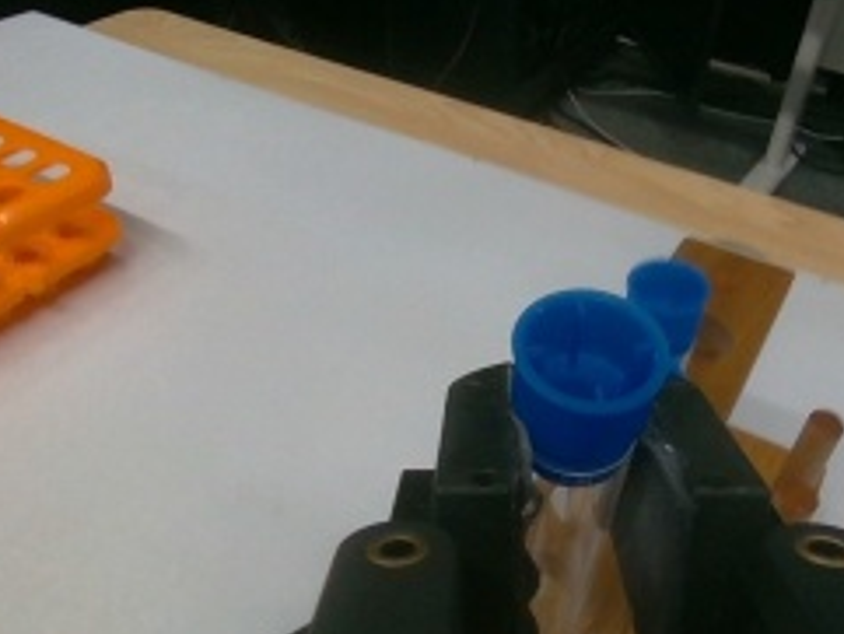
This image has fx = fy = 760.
(1) Figure out the length of the blue cap seen at (590, 341). In millimetres, please. Just the number.
Solution: 19
(2) Planning a pinch grasp on the blue cap seen at (590, 341): how wide is it? In millimetres, please. Just the number.
Solution: 14
